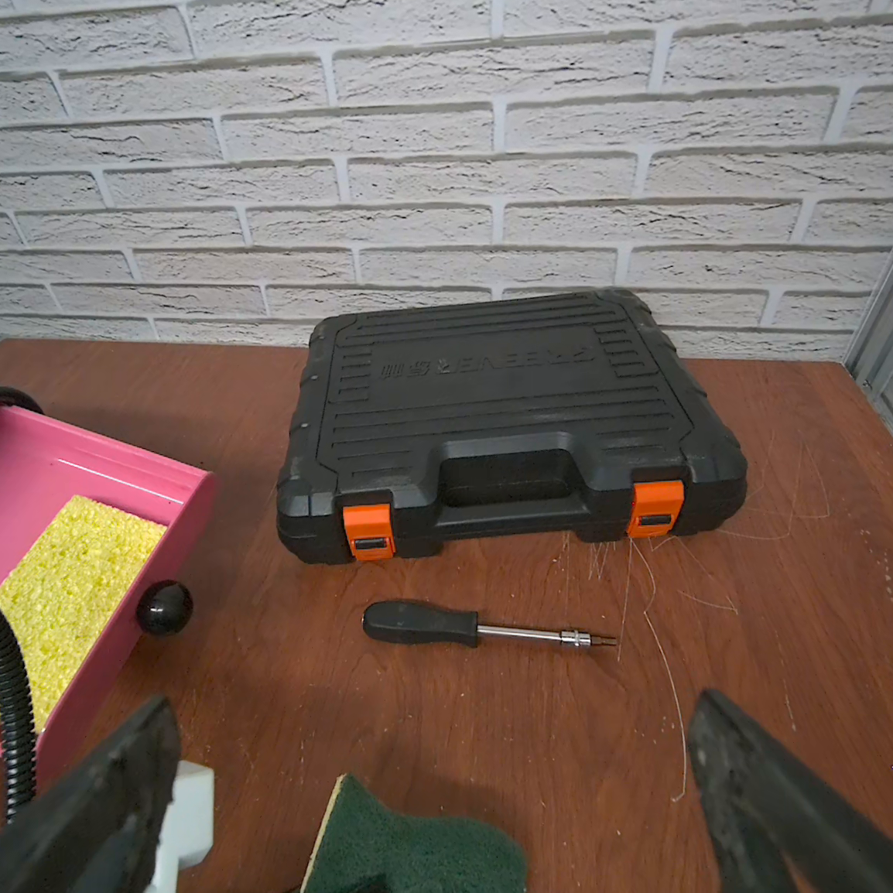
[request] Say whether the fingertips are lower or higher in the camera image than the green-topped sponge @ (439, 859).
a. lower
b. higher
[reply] b
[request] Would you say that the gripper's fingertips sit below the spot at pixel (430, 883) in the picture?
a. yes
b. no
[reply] b
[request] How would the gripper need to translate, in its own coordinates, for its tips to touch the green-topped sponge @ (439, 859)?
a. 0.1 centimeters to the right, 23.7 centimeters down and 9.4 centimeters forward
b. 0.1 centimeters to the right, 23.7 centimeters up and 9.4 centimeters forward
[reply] a
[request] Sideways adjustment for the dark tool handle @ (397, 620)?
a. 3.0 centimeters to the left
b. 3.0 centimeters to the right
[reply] a
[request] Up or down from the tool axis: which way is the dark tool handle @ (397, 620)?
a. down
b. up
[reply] a
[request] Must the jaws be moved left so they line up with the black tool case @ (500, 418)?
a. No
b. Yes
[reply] a
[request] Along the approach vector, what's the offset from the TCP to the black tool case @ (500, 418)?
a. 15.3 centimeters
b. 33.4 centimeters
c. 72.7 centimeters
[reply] b
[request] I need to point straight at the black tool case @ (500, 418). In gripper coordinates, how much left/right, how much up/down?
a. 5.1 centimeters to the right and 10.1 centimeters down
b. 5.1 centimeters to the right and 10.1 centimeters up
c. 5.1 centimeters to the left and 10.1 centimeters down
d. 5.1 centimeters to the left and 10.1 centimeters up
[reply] a
